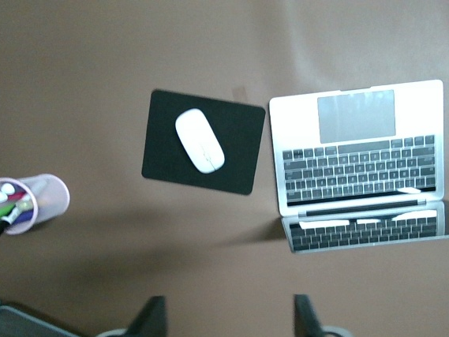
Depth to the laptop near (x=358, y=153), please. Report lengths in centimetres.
54.5 centimetres.
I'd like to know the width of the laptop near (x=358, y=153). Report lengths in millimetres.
302 millimetres.
